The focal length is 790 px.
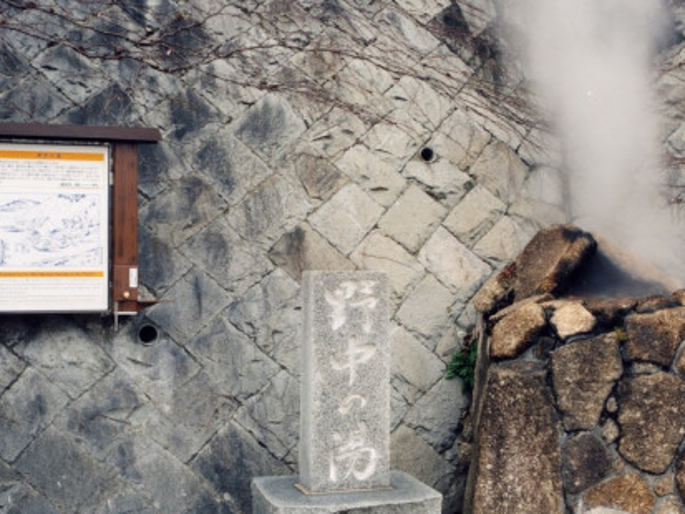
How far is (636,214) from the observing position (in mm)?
6278

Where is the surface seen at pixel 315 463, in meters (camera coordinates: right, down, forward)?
(-0.15, 1.16, 4.44)

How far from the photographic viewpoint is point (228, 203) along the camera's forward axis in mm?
5347

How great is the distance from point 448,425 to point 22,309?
2.96 metres

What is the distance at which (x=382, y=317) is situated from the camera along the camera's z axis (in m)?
4.64

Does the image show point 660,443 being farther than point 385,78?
No

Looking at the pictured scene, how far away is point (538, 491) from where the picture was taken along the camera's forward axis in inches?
184

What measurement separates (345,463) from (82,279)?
6.25 ft

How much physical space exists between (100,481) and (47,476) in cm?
31

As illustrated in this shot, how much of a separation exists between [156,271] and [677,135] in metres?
4.13

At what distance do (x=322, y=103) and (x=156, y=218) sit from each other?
1487 mm

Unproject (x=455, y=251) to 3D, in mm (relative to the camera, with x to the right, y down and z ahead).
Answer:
(829, -43, 5860)

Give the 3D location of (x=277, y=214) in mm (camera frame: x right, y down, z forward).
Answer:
(-446, -291, 5451)

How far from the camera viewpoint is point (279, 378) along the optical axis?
5.30 meters

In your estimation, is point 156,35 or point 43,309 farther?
point 156,35

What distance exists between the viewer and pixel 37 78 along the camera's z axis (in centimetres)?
508

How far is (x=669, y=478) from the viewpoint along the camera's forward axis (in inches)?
183

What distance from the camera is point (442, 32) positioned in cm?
629

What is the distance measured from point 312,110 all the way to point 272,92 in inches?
12.4

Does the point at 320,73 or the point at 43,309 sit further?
the point at 320,73

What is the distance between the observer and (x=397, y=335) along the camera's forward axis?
5.62 meters
